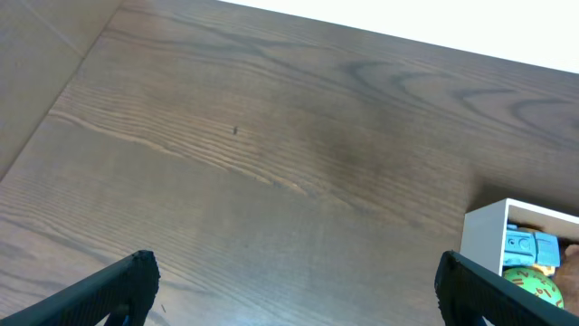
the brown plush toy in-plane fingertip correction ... 33.7 centimeters to the right and 20.8 centimeters down.
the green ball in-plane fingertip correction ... 27.9 centimeters to the right and 19.9 centimeters down.
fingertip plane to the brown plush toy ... 19.4 centimeters.
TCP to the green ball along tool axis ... 17.8 centimeters.
